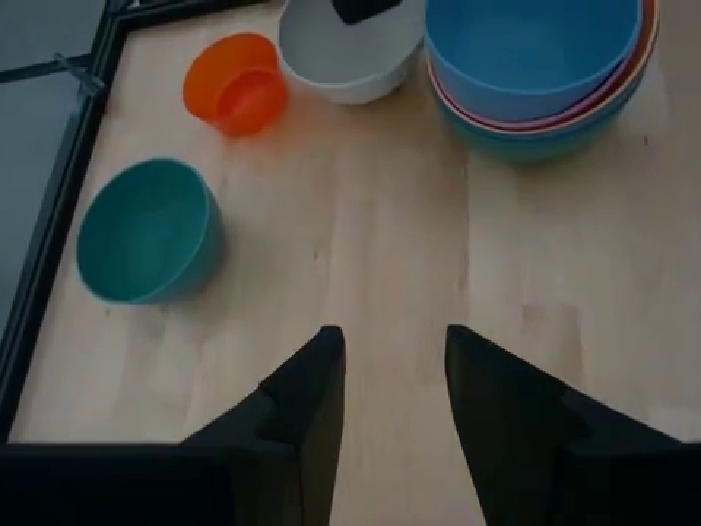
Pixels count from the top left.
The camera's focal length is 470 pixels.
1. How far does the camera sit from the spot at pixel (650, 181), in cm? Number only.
40.0
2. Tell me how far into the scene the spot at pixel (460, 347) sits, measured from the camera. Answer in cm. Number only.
9.5
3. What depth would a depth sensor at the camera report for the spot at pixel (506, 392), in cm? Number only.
7.4
